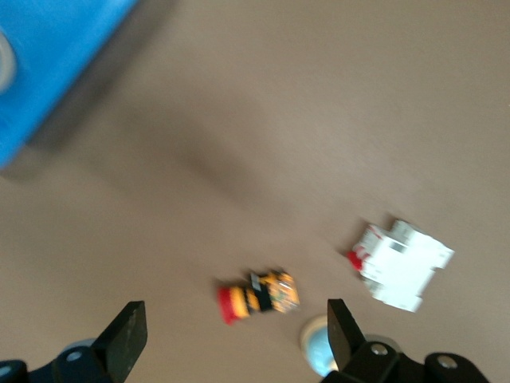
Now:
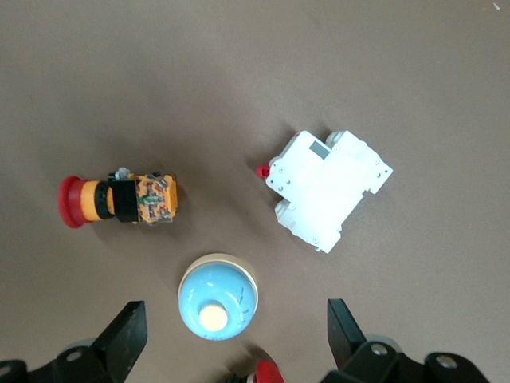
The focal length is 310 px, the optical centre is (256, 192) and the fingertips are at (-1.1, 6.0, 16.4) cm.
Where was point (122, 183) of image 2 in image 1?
[259, 289]
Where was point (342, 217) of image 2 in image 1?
[419, 288]
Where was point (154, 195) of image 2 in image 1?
[282, 293]
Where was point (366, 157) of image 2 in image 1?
[431, 245]
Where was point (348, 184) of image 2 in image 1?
[419, 264]
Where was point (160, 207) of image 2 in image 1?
[290, 301]
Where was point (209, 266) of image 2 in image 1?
[325, 329]
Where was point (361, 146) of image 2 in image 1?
[427, 239]
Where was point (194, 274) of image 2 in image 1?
[316, 336]
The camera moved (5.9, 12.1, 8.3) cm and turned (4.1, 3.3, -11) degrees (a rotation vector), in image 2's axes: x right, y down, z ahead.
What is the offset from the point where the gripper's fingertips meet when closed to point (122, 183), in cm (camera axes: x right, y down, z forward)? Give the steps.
Match in image 1: (259, 289)
Lens distortion: small
Corrected for the turn = (259, 289) rotated by (-4.1, -3.3, 11) degrees = (220, 311)
Shift in y = 311 − 183 = 128 px
Pixels from centre = 311 − 192 = 119 px
Depth = (focal length × move down − pixels from centre × move ahead) ÷ shift = (310 × 12.1 − 119 × 8.3) ÷ 128 = (3751 − 987.7) ÷ 128 = 2763.3 ÷ 128 = 21.6 cm
Right of the camera ≈ -9.5 cm
Down from the camera ≈ -0.7 cm
Offset = (right, down, depth) − fingertips = (-9.5, -0.7, 21.6) − (-1.1, 6.0, 16.4) = (-8.4, -6.7, 5.2) cm
Between the fingers? no
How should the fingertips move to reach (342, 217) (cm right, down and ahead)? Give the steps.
Match in image 1: (419, 288)
Lens distortion: small
Corrected for the turn = (419, 288) rotated by (-4.1, -3.3, 11) degrees = (378, 338)
Shift in y = 338 − 217 = 121 px
Pixels from centre = 338 − 192 = 146 px
Depth = (focal length × move down − pixels from centre × move ahead) ÷ shift = (310 × 12.1 − 146 × 8.3) ÷ 121 = (3751 − 1211.8) ÷ 121 = 2539.2 ÷ 121 = 21.0 cm
Right of the camera = (x − centre x) × depth ÷ focal length = (342 − 256) × 21.0 ÷ 310 = 5.8 cm
Down from the camera = (y − centre y) × depth ÷ focal length = (217 − 192) × 21.0 ÷ 310 = 1.7 cm
Offset = (right, down, depth) − fingertips = (5.8, 1.7, 21.0) − (-1.1, 6.0, 16.4) = (6.9, -4.3, 4.6) cm
Between the fingers? no
